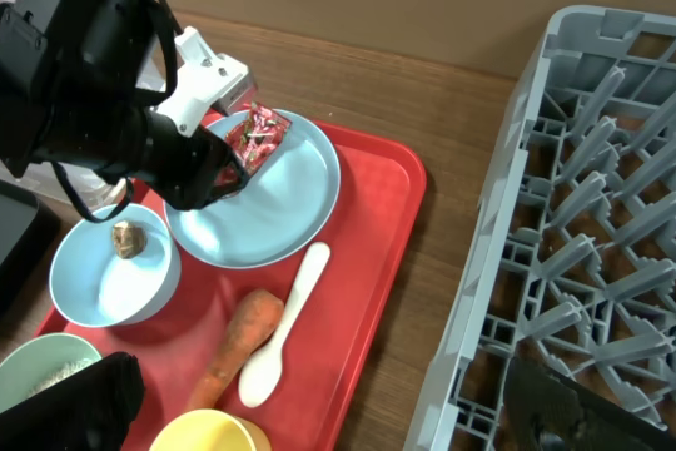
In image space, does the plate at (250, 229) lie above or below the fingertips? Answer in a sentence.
The plate at (250, 229) appears above the fingertips in the photo.

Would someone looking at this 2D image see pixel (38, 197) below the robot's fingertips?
No.

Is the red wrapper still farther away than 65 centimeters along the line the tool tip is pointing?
No.

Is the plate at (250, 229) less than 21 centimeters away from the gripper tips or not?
No.

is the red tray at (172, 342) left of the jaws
Yes.

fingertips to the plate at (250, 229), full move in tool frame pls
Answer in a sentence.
The hand-frame displacement from the fingertips to the plate at (250, 229) is 7.2 centimeters to the left, 10.3 centimeters down and 29.8 centimeters forward.

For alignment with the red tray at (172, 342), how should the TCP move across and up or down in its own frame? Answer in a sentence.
Go 13.9 centimeters to the left and 18.5 centimeters down.

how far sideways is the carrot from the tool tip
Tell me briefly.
Best guess: 5.3 centimeters to the left.

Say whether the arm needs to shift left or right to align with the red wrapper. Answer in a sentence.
I'm going with left.

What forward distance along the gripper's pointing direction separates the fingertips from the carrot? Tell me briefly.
Roughly 20.5 centimeters.

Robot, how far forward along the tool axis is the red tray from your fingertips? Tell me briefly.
22.5 centimeters.

